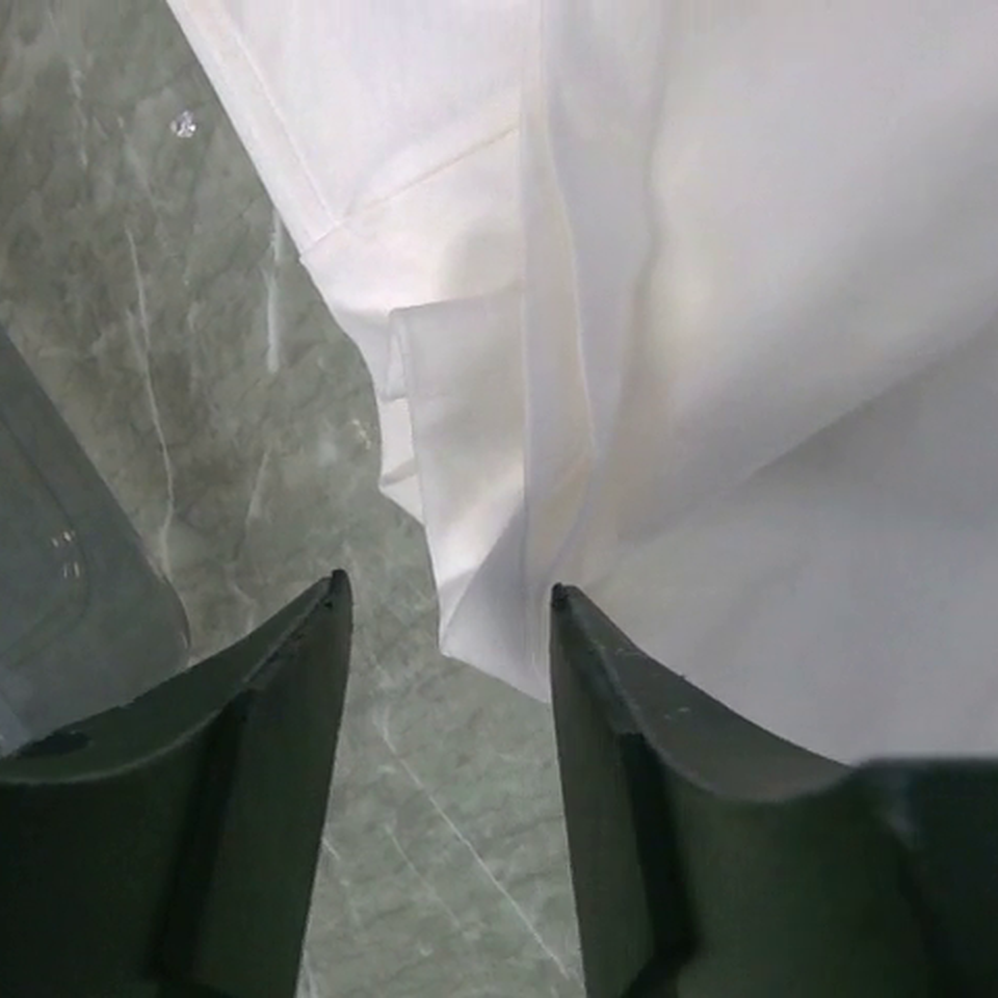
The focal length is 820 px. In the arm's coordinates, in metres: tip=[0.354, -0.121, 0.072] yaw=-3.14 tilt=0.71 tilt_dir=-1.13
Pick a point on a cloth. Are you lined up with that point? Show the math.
Cloth: pixel (741, 302)
Going straight down, the gripper lands at: (498, 558)
Error right in the image: about 0.044 m
Error up in the image: about 0.053 m
Image right, in the arm's axes = (cos(yaw), sin(yaw)) = (cos(-3.14), sin(-3.14)) = (-1.000, -0.002)
Image up, in the arm's axes = (-sin(yaw), cos(yaw)) = (0.002, -1.000)
Move = error right * image right + error up * image up = 0.044 * (-1.000, -0.002) + 0.053 * (0.002, -1.000) = (-0.044, -0.053) m
Target = tip + move = (0.354, -0.121) + (-0.044, -0.053) = (0.310, -0.174) m
Distance to move = sqrt((-0.044)^2 + (-0.053)^2) = 0.069 m
Lined up (within 0.02 m)? 0.069 >= 0.02, so no
